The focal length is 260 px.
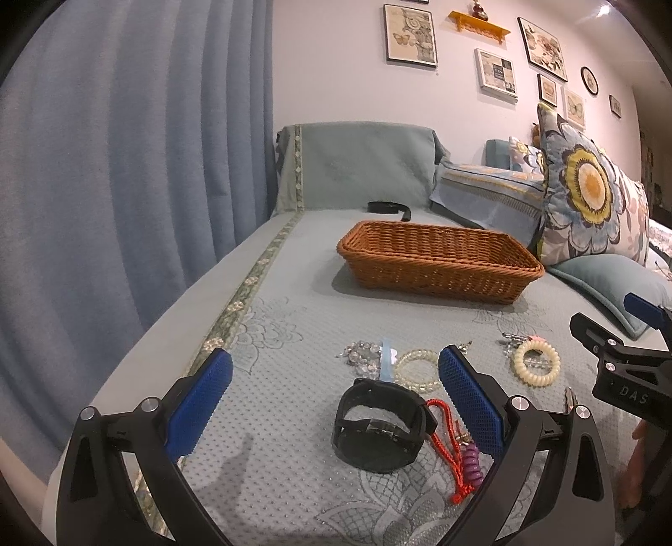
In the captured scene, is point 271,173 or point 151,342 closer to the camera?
point 151,342

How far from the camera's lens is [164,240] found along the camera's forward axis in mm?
428

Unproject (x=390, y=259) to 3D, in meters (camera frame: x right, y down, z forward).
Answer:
(0.065, -0.022, 0.302)

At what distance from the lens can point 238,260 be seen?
53.8cm

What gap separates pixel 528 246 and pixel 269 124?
1.265 metres

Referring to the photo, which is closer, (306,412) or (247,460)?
(247,460)

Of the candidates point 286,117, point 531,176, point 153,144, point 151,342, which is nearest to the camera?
point 151,342

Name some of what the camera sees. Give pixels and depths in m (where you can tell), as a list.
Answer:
- pale bead bracelet (418, 370)
- brown wicker basket (437, 263): 0.286 m
- black watch (380, 424): 0.127 m
- cream coil hair tie (536, 361)
- blue curtain (126, 189): 0.321 m
- grey-green sofa cover (290, 319): 0.302 m

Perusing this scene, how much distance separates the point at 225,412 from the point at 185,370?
0.079 m

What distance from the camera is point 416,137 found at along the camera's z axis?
1.113m

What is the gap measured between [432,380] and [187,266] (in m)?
0.613

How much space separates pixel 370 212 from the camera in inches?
41.19

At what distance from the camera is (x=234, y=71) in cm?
61.3

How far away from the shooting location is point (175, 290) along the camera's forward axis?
1.535 feet

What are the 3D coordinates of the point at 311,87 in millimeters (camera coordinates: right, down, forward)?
(-132, -1034, 1120)

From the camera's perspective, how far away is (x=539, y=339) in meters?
0.208

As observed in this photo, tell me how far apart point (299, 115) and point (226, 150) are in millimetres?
718

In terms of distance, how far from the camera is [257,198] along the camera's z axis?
1063mm
